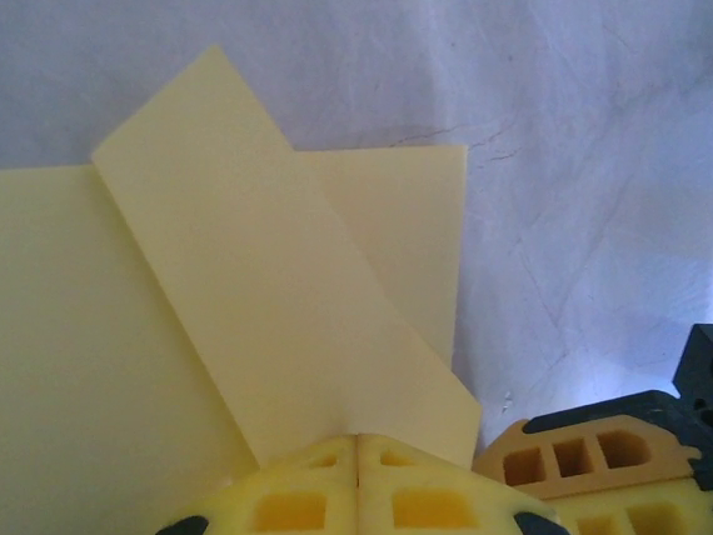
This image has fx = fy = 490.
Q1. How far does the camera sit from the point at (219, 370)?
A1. 2.9 in

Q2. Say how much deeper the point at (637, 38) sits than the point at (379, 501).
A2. 3.6 in

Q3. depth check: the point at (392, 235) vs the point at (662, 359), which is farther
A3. the point at (662, 359)

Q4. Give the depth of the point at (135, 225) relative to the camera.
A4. 2.5 in

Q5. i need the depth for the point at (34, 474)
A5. 2.4 in

